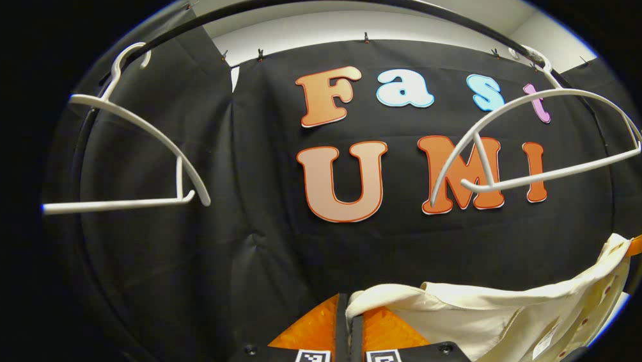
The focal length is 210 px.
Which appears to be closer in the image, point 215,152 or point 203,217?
point 203,217

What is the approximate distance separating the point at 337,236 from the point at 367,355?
63.8 cm

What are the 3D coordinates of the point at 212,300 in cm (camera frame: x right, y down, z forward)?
(-34.2, 38.1, 44.9)

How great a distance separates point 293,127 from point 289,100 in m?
0.157

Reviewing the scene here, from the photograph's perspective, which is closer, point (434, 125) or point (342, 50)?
point (434, 125)

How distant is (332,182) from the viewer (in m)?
0.678

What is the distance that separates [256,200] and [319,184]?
10.28 inches

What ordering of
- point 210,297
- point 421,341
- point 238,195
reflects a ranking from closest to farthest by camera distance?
point 421,341 → point 210,297 → point 238,195

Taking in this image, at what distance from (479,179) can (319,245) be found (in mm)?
633

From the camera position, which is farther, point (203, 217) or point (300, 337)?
point (203, 217)

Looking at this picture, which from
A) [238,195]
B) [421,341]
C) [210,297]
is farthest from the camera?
[238,195]

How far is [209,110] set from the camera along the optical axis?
68.7 centimetres

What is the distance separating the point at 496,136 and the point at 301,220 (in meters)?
0.827

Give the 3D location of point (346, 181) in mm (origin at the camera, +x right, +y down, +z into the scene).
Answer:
(83, 0, 672)

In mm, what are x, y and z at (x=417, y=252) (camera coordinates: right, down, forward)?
(329, 277, 604)

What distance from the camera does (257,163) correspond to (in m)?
0.781

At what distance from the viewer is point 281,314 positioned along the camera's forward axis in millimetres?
639

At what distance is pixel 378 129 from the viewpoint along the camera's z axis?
0.658m

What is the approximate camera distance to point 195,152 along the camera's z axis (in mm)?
587

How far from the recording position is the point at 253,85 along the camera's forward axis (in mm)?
883

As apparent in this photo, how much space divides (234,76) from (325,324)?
1264 millimetres

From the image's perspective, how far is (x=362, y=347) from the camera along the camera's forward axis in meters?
0.062

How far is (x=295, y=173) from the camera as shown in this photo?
0.730 m
